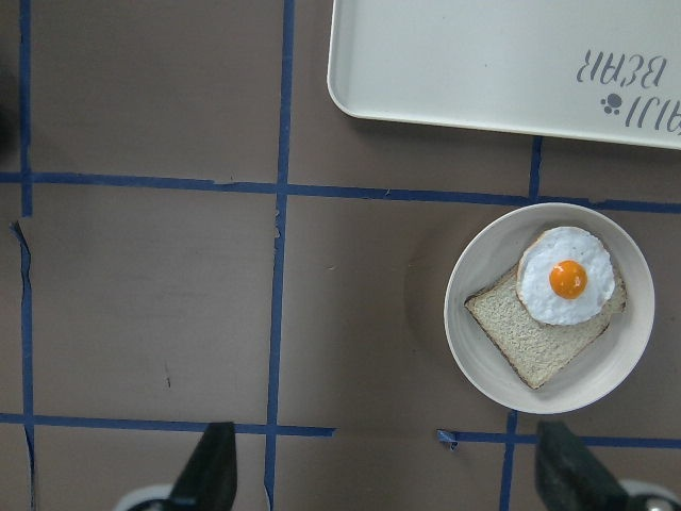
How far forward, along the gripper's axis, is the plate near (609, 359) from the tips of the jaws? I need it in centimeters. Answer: 31.2 centimeters
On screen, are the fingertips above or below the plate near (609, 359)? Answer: below
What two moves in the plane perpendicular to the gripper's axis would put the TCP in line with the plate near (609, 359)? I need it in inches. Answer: 9.7 inches right, 3.0 inches down
